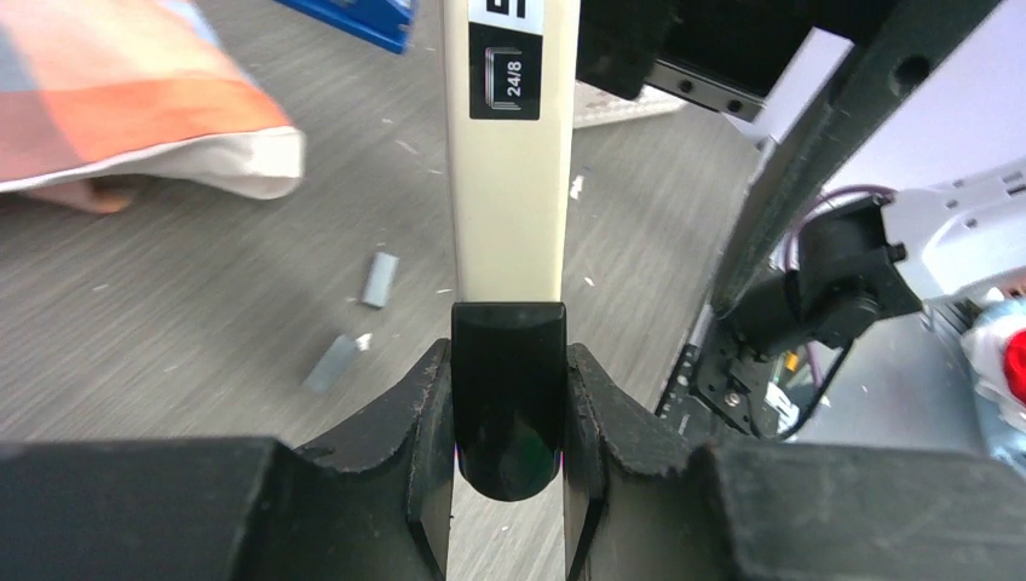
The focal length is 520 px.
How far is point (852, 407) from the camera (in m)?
0.51
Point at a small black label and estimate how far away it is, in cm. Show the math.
Location: (503, 49)
Edge pixels: (471, 71), (541, 71)
Apparent size = 541 - 471 = 70 px
True size: about 1.3 cm
Distance = focal length * true size / apparent size = 520 * 1.3 / 70 = 9.7 cm
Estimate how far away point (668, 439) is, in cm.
7.9
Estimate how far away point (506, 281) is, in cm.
11.3
